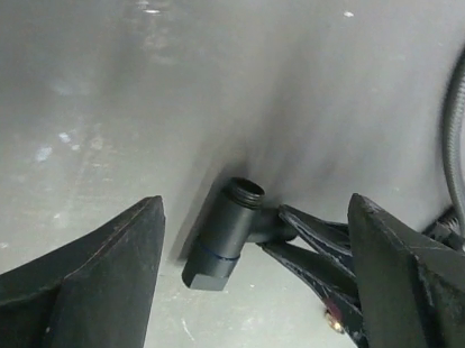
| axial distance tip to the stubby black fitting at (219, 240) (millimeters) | 32 |
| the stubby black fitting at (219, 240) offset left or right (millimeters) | 18 left |
